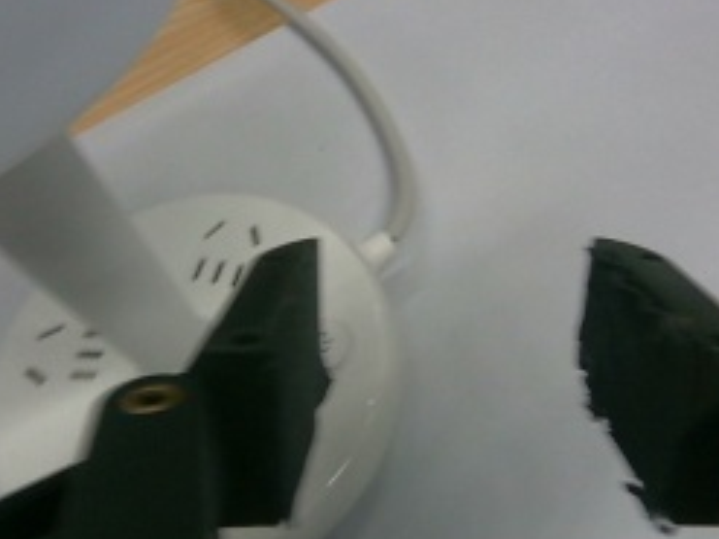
<question>Compute the depth of the surface at (449, 1) in camera coordinates. I need it in meters. A rough figure will do.</question>
<answer>Somewhere near 0.29 m.</answer>
<question>What's the distance to the surface at (30, 415) from the camera position in meters? A rough figure will do.</question>
<answer>Estimated at 0.18 m.</answer>
<question>Quick one: depth of the surface at (566, 94) in meters? A rough figure will do.</question>
<answer>It's about 0.25 m away.</answer>
<question>please estimate depth for the surface at (39, 345)
I need it in meters. A rough figure will do.</question>
<answer>Its depth is about 0.19 m.</answer>
<question>Which one is farther, camera-wise: the surface at (458, 132) or the surface at (362, 380)?</question>
<answer>The surface at (458, 132), by depth.</answer>
<question>Let me know the depth of the surface at (1, 319). I need it in meters. A rough figure will do.</question>
<answer>0.23 m from the camera.</answer>
